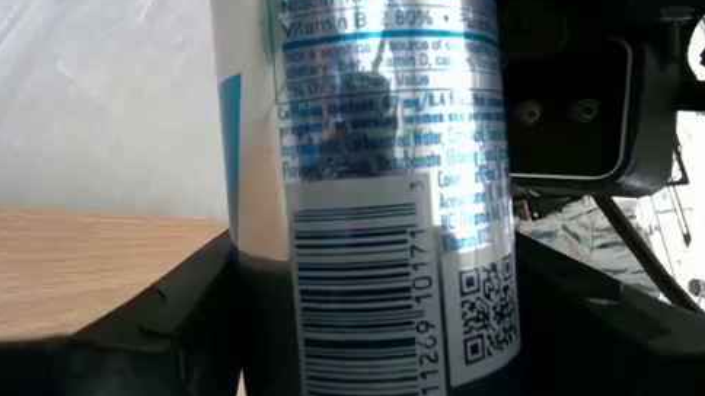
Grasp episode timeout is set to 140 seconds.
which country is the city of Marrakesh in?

Morocco

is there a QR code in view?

Yes, there is

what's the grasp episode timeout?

The grasp episode timeout is 140 seconds.

How far is the point at [299, 364] from me, looking through this camera? Reply in plain English.

The depth is 72 mm.

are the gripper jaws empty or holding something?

Holding a can

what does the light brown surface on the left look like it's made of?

Wood, or a wood-look laminate

